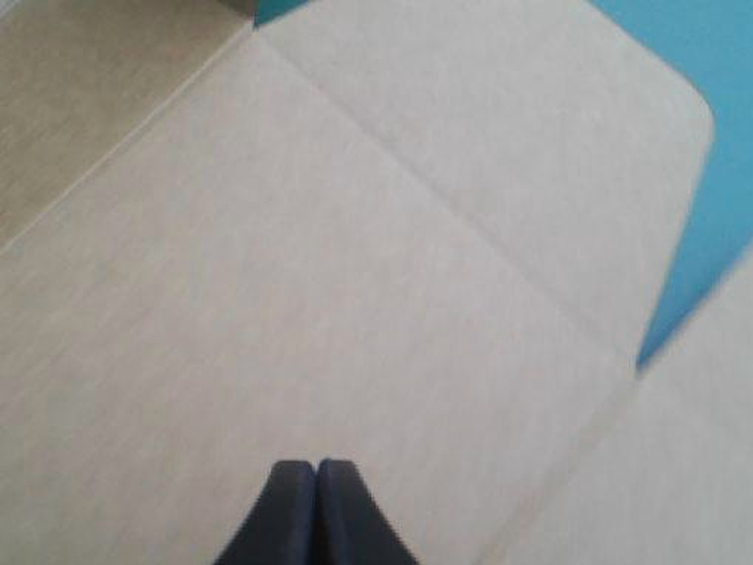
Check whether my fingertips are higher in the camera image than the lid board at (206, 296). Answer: No.
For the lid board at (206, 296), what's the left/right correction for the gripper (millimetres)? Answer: Centering the tool tip on the lid board at (206, 296) calls for a sideways translation of 40 mm to the left.
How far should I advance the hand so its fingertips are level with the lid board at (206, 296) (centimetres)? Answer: The forward distance from the fingertips along the approach axis to the lid board at (206, 296) is 16.2 cm.
